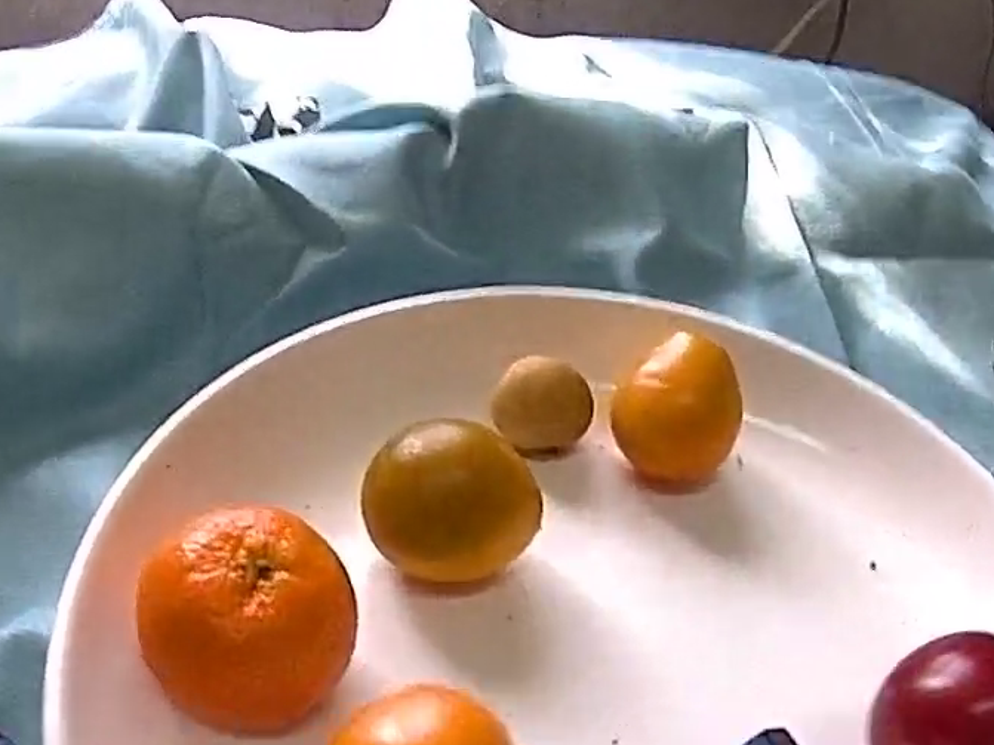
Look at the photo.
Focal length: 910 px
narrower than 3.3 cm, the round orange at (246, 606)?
Nope.
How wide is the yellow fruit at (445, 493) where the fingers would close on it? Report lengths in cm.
3.9 cm.
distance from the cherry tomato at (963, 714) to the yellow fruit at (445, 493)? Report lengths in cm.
11.8 cm.
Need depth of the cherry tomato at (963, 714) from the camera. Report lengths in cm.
13.5 cm.
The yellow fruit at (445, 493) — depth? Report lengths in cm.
20.0 cm.
